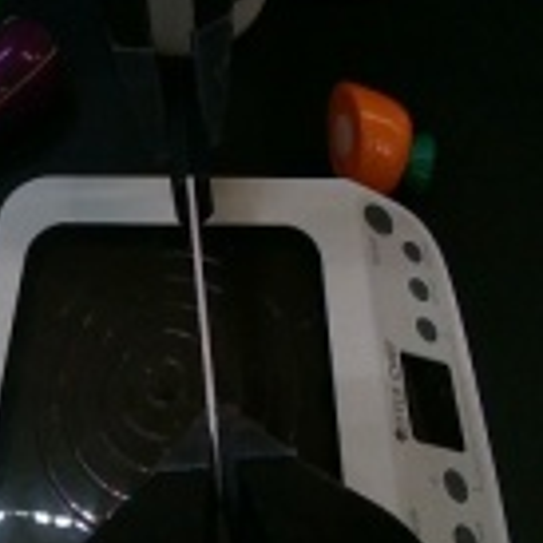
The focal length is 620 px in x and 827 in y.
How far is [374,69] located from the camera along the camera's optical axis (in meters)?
0.35

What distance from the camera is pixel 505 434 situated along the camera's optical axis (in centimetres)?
24.4

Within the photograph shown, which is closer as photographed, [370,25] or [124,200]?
[124,200]

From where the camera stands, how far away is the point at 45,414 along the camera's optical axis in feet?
0.65

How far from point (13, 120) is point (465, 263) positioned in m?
0.21

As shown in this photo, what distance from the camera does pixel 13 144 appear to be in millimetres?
303

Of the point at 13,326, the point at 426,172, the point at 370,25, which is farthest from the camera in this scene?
the point at 370,25

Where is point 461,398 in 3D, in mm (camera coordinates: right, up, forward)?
(68, -35, 231)

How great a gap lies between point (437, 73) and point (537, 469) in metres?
0.18

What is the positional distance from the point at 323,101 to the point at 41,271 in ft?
0.55

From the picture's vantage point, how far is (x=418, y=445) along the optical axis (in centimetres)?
21.1

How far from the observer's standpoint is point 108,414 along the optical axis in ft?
0.66

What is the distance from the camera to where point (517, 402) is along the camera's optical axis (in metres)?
0.25

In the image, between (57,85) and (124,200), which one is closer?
(124,200)

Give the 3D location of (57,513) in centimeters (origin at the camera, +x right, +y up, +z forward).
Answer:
(-6.6, -5.6, 18.2)

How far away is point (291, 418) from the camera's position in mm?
207

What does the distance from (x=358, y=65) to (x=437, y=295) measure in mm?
134

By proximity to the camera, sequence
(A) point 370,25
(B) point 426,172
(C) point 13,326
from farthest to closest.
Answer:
(A) point 370,25
(B) point 426,172
(C) point 13,326

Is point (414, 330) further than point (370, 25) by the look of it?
No

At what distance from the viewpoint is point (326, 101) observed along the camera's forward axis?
335 millimetres

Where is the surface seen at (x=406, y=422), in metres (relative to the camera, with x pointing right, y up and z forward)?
(0.045, -0.039, 0.214)

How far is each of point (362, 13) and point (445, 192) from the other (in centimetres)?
11.1

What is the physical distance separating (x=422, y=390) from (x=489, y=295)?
70 millimetres
